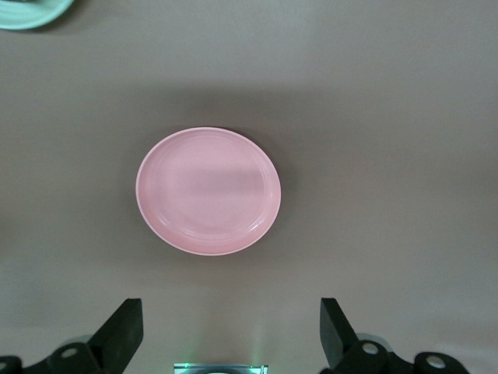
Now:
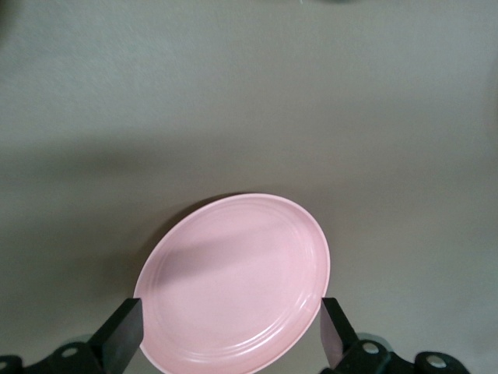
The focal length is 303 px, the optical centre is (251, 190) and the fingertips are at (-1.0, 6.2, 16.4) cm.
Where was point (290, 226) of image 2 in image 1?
[261, 174]
